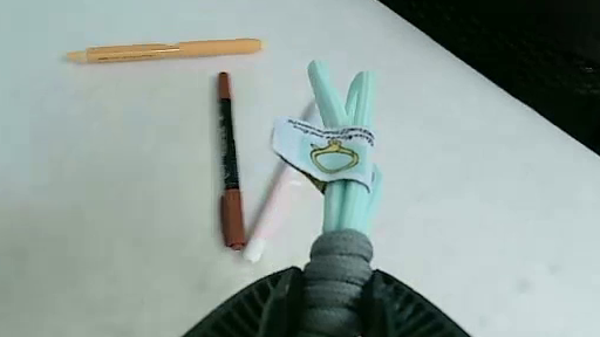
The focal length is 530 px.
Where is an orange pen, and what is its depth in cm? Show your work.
Pixel: (166, 49)
Edge pixels: (67, 56), (262, 45)
Span in the image = √((262 - 67)² + (56 - 45)²) = 195 px
Physical span ≈ 13.8 cm
Distance from the camera = focal length × physical span / span in the image = 530 × 13.8 / 195 = 37.5 cm
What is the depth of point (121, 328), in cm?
30.9
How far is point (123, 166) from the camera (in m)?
0.351
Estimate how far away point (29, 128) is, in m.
0.348
